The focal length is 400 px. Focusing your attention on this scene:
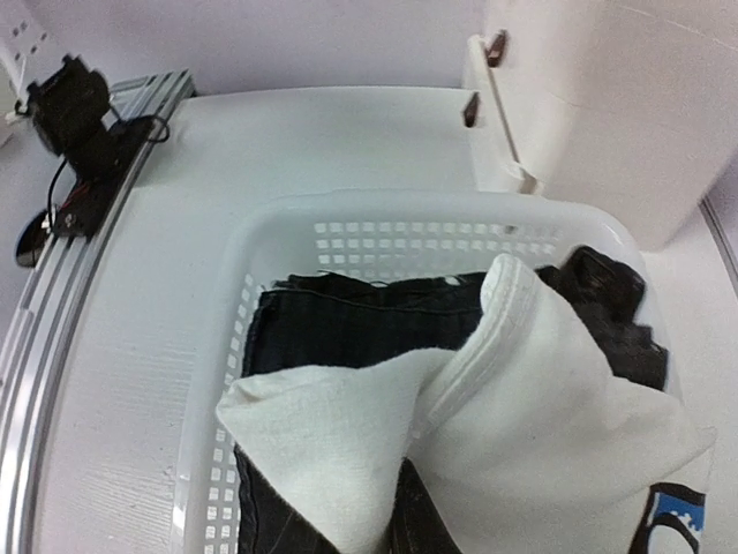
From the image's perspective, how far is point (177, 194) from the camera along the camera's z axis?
40.3 centimetres

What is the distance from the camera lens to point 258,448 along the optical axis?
65 mm

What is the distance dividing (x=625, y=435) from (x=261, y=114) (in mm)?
496

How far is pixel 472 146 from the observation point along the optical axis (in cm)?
41.3

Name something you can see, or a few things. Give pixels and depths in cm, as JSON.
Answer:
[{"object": "jeans", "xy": [334, 323], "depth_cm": 21.1}, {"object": "white cloth", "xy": [519, 404], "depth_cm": 9.3}]

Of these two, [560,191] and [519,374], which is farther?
[560,191]

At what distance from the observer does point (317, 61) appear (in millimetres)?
479

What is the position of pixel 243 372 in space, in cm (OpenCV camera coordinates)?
(-6.2, 4.9, 19.9)

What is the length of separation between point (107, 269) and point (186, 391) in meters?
0.17

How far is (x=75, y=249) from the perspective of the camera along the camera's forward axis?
357 mm

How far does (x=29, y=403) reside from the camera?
0.27 metres

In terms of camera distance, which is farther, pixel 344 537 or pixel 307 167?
pixel 307 167

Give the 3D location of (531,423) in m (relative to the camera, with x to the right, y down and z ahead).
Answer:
(0.045, 0.039, 0.095)

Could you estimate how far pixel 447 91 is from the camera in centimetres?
48.2

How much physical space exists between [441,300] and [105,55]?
0.62m

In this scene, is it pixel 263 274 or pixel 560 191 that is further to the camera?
pixel 560 191

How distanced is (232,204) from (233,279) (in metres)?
0.19

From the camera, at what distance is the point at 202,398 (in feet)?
0.60
